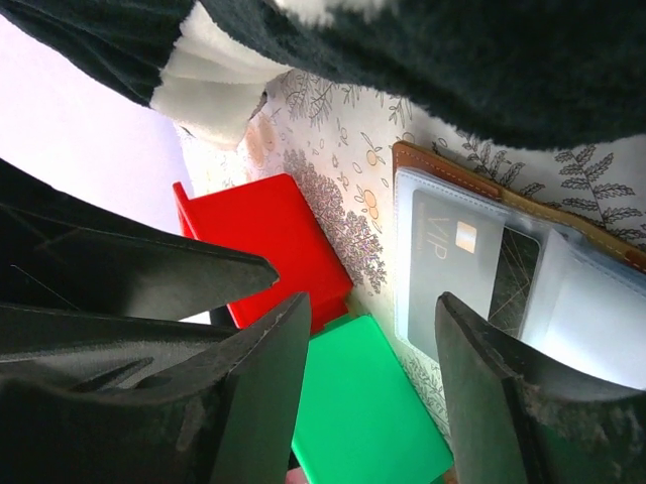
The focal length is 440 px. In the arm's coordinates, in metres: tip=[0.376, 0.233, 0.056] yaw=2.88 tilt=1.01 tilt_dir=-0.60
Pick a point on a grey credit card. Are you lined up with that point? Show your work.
Grey credit card: pixel (474, 259)
Where the gripper would land, going straight down: (456, 262)
Error right in the image ≈ 0.008 m
Error up in the image ≈ 0.005 m
Image right, in the arm's axes = (cos(yaw), sin(yaw)) = (cos(2.88), sin(2.88)) = (-0.966, 0.259)
Image up, in the arm's axes = (-sin(yaw), cos(yaw)) = (-0.259, -0.966)
Move = error right · image right + error up · image up = 0.008 · (-0.966, 0.259) + 0.005 · (-0.259, -0.966) = (-0.009, -0.003) m
New position = tip + move = (0.376, 0.233) + (-0.009, -0.003) = (0.367, 0.230) m
Distance to move = √((-0.009)² + (-0.003)²) = 0.009 m
Lined up (within 0.02 m)? 0.009 < 0.02, so yes
